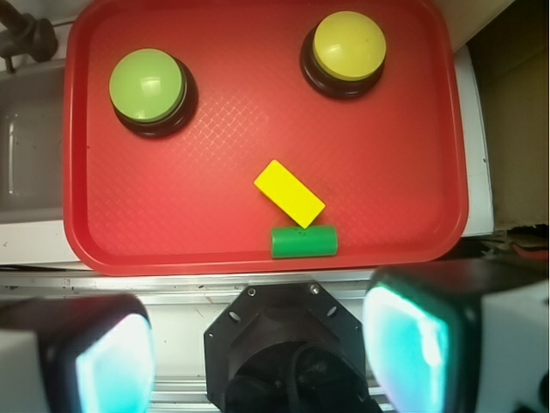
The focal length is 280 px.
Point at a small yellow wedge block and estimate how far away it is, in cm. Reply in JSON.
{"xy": [278, 184], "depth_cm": 26.2}
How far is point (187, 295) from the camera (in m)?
0.279
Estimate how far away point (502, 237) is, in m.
0.287
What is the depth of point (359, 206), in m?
0.286
